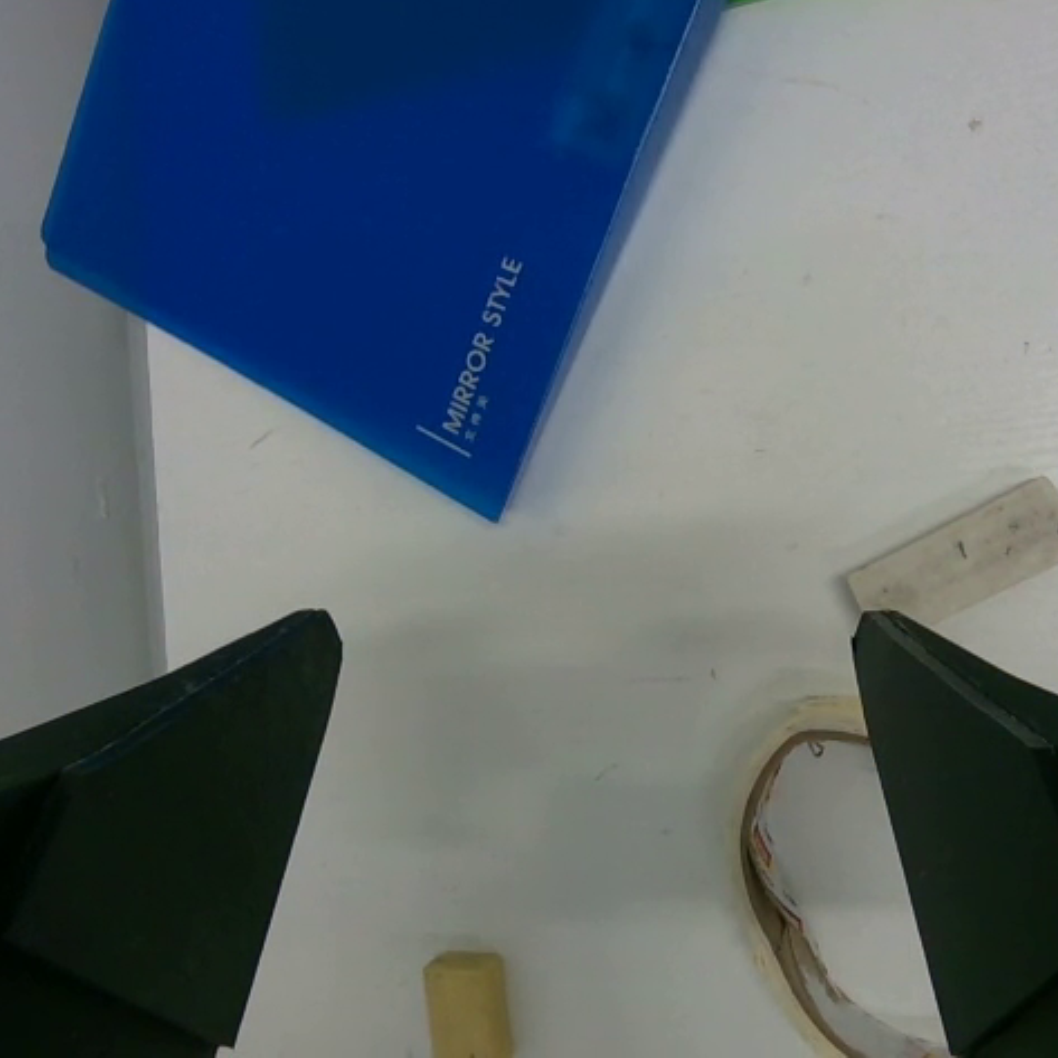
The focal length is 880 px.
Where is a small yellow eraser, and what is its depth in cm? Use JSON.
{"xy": [466, 985], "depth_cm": 25.8}
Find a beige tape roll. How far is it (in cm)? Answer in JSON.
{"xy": [824, 1012], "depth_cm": 23.3}
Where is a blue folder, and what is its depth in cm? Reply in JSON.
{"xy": [365, 191], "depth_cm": 27.2}
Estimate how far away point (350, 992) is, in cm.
28.7
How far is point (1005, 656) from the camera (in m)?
0.216
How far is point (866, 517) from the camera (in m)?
0.228
